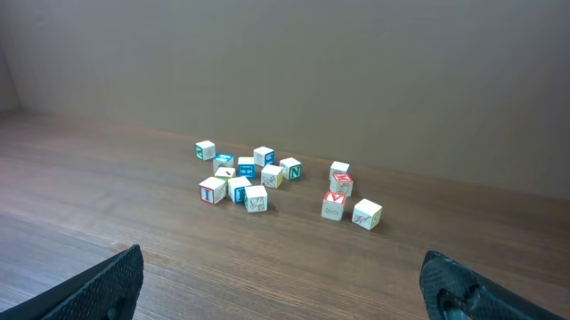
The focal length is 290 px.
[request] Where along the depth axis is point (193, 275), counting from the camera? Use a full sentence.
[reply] Looking through the camera, point (193, 275) is about 32.9 cm away.
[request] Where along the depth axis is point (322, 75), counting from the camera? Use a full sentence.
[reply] Looking through the camera, point (322, 75) is about 56.8 cm away.
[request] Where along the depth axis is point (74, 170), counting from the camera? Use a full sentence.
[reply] Looking through the camera, point (74, 170) is about 53.2 cm away.
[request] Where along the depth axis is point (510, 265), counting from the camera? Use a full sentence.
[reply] Looking through the camera, point (510, 265) is about 36.9 cm away.
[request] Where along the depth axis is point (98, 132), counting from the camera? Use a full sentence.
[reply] Looking through the camera, point (98, 132) is about 70.5 cm away.
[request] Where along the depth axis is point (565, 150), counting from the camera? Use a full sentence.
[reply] Looking through the camera, point (565, 150) is about 49.2 cm away.
